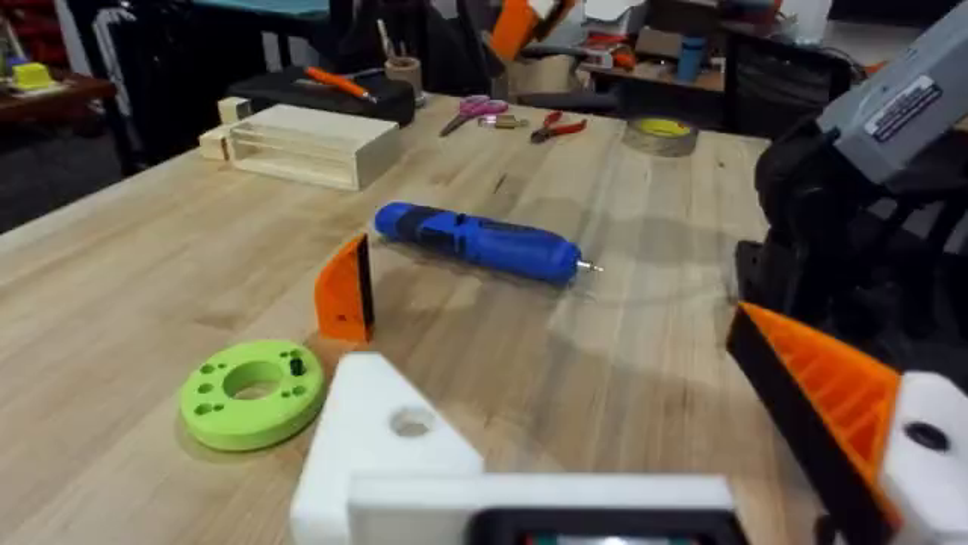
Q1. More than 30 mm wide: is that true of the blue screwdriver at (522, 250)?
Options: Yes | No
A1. Yes

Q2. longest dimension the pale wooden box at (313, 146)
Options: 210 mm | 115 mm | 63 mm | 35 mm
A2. 210 mm

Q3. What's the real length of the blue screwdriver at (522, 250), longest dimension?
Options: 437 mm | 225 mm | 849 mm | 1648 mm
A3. 225 mm

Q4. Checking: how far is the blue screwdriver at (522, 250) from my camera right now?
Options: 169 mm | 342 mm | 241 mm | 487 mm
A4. 487 mm

